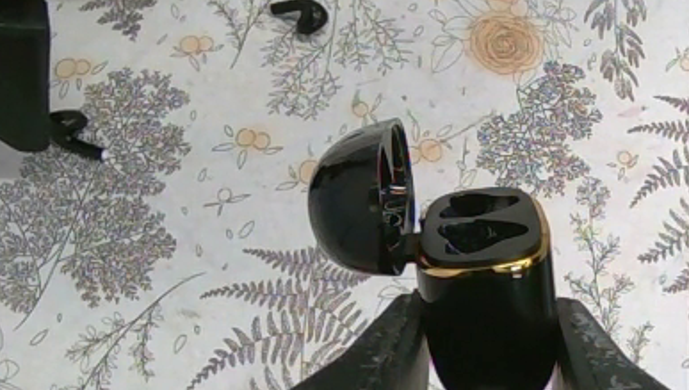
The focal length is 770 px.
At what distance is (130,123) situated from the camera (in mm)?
402

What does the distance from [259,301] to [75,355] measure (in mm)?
80

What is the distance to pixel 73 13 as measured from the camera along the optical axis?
42.7 centimetres

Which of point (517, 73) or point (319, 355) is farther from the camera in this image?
point (517, 73)

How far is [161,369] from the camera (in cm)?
35.6

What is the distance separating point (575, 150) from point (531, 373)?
0.942ft

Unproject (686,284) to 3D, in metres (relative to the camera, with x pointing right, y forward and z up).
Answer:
(0.170, 0.358, -0.044)

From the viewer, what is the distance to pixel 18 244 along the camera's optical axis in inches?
14.97

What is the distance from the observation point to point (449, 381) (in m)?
0.124

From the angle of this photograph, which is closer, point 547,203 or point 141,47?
point 547,203

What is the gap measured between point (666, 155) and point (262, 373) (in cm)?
23.1

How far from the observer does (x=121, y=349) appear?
36.0cm

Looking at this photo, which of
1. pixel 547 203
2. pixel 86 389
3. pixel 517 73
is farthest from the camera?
pixel 517 73

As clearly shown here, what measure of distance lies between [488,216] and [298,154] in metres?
0.269

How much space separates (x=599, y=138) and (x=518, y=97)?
0.157ft

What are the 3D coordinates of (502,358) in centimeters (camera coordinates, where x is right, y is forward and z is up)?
(2.5, 12.0, -2.6)

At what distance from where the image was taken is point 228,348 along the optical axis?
35.8 centimetres

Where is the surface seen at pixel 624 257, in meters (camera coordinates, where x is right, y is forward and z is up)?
(0.139, 0.365, -0.031)

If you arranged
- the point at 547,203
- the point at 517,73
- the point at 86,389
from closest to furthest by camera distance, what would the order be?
the point at 86,389 < the point at 547,203 < the point at 517,73

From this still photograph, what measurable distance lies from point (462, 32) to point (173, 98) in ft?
0.501

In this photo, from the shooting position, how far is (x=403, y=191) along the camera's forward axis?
12.9 centimetres

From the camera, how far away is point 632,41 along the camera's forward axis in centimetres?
41.2

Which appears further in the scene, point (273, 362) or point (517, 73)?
point (517, 73)
